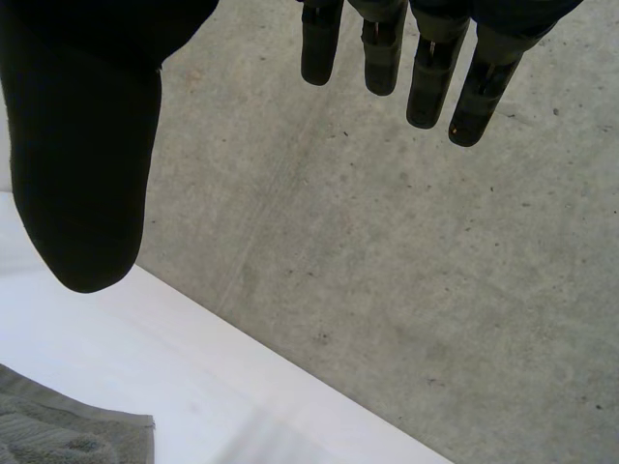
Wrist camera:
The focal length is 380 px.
- Camera distance of the point at (53, 399) (cm)? A rough figure will do. Number only.
= 41
- Give an estimate of the distance between the point at (591, 28) and the point at (443, 217). Measure in cm. A rough figure will do. Number only.
= 36
- Estimate the true distance between the point at (154, 342) and the point at (442, 347). Measure in cm. A rough figure will do. Number only.
= 48
